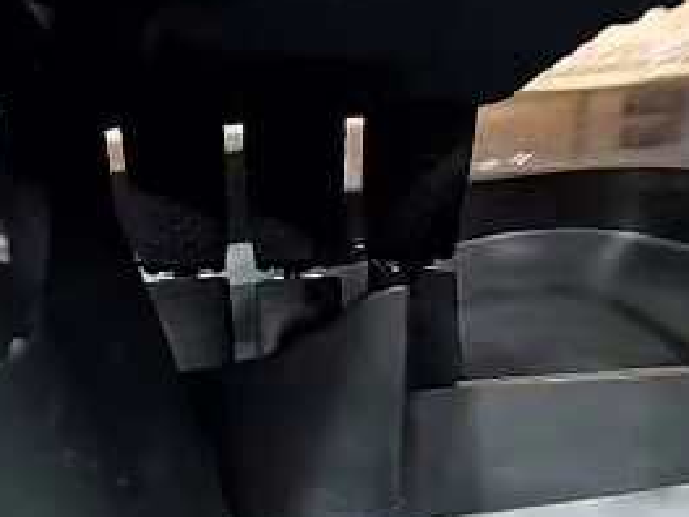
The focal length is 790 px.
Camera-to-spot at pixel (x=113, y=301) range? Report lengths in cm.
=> 6.1
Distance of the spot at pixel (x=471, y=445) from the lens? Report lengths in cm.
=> 9.1
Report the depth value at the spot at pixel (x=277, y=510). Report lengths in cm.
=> 8.6
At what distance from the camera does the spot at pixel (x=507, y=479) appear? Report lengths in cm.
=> 9.4
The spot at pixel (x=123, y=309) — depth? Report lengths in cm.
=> 6.2
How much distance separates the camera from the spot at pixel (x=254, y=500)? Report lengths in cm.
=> 8.6
